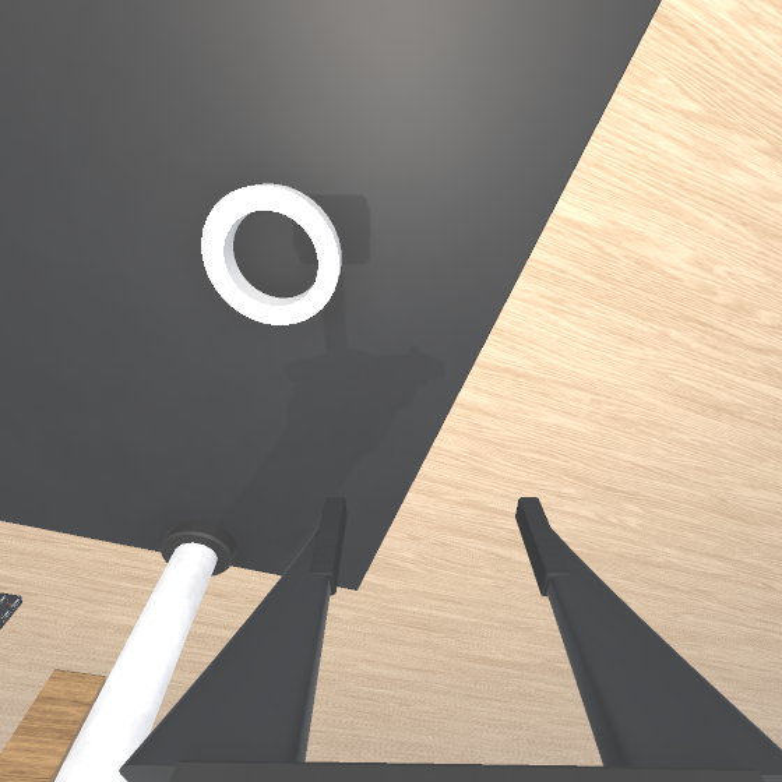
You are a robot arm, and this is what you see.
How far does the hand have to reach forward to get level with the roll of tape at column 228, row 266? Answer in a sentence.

I'd say 24.1 centimetres.

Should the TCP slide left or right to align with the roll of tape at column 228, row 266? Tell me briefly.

Left, judging by the image.

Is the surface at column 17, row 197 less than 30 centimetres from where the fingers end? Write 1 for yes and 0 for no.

0

